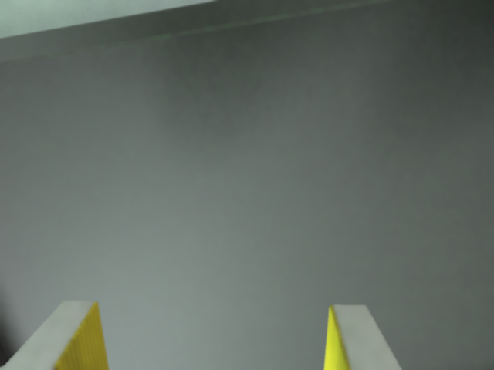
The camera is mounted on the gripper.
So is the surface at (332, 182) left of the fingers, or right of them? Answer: right
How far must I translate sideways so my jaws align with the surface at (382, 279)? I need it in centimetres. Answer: right: 6.2
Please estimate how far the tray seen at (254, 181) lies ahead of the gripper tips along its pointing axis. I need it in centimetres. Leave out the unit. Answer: 5.9
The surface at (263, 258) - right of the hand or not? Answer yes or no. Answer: yes
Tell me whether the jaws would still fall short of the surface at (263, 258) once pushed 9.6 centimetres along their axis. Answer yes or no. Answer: no
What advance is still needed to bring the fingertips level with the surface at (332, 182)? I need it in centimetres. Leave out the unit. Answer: 5.9
